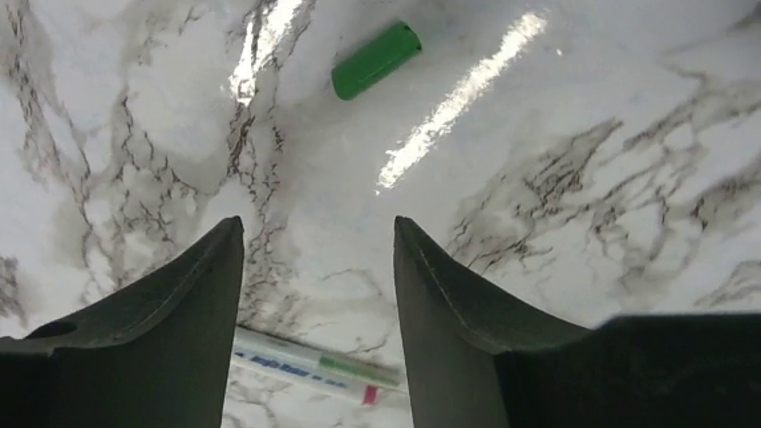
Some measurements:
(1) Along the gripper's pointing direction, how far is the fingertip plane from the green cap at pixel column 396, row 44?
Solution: 5.5 centimeters forward.
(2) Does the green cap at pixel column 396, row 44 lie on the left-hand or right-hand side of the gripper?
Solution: That's right.
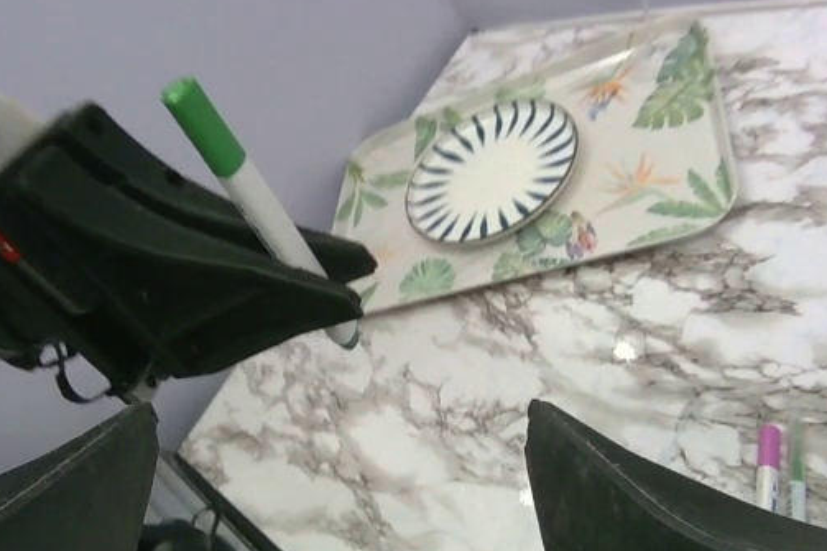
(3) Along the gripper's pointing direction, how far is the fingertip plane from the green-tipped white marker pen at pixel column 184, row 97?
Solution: 9.3 centimeters forward.
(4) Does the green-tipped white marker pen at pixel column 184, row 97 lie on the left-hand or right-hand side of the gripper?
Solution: That's left.
